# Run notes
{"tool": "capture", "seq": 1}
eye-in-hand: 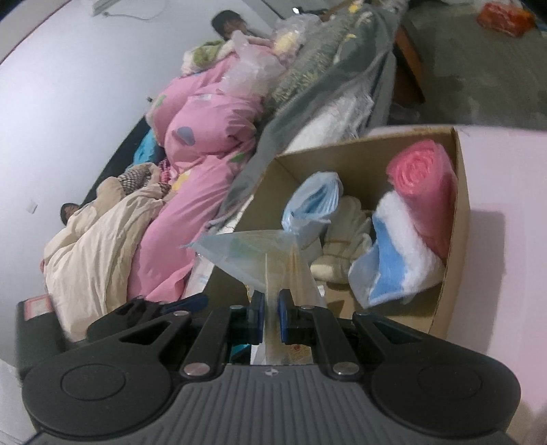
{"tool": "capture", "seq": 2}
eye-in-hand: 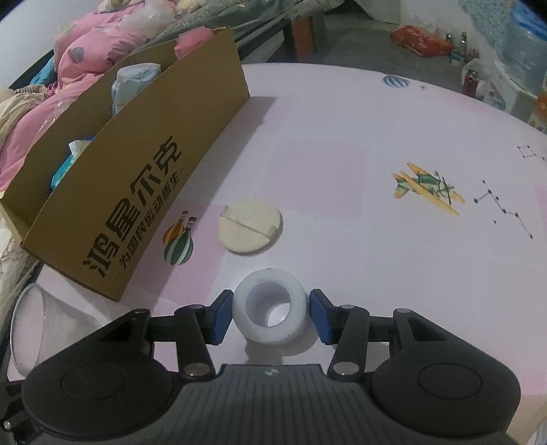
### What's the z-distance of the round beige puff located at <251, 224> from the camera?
About 20 centimetres.

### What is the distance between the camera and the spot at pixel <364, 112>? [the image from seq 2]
About 25 centimetres.

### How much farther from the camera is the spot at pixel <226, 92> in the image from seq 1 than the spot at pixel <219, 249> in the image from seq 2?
38 centimetres.

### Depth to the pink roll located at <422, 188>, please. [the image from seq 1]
About 14 centimetres.

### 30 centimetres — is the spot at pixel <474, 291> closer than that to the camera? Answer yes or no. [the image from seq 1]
Yes.

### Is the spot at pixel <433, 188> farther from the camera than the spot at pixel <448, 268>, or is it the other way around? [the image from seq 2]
The spot at pixel <433, 188>.

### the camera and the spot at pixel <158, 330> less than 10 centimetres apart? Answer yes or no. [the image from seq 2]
Yes.

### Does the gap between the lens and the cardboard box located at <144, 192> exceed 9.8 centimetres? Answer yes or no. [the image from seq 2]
Yes.

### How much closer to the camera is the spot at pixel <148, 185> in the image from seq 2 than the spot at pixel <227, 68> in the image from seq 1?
49 centimetres.

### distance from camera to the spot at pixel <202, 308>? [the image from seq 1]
About 25 centimetres.

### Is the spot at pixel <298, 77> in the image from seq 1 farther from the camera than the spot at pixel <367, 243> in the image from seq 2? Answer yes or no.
Yes.

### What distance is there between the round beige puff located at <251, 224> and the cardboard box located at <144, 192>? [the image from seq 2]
About 10 centimetres.

